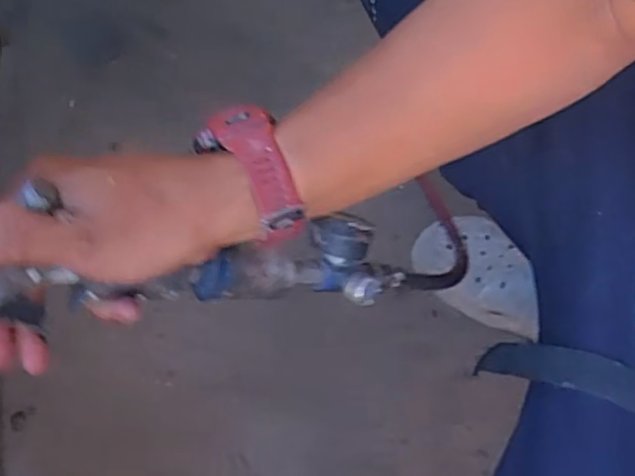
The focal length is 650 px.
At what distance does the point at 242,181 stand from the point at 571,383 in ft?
0.796

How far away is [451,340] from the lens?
2.607 ft

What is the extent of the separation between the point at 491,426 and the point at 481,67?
524mm

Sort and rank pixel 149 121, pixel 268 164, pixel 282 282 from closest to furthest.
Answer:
1. pixel 268 164
2. pixel 282 282
3. pixel 149 121

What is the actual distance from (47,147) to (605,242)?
66.9 centimetres

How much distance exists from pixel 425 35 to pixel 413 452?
53.4 cm

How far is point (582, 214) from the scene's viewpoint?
1.482 ft

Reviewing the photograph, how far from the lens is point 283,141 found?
0.322 meters

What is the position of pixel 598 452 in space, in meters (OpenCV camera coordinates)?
(0.160, 0.120, 0.432)

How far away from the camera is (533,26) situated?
1.082 ft

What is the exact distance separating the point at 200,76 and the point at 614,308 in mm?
622

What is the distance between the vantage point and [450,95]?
336mm

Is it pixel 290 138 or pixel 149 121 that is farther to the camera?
pixel 149 121

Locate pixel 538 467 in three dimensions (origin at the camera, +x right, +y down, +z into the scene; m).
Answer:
(0.128, 0.132, 0.440)

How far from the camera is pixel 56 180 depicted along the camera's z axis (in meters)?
0.288

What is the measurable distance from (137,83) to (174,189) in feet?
2.048

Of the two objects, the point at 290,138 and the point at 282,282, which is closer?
the point at 290,138

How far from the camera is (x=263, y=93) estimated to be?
895 mm

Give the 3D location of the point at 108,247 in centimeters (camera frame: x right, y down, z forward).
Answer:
(-9.5, 0.4, 28.6)

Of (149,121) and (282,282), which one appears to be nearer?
(282,282)

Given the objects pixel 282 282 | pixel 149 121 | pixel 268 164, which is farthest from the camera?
pixel 149 121

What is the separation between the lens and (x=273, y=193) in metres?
0.320

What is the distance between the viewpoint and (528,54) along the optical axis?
0.338 m
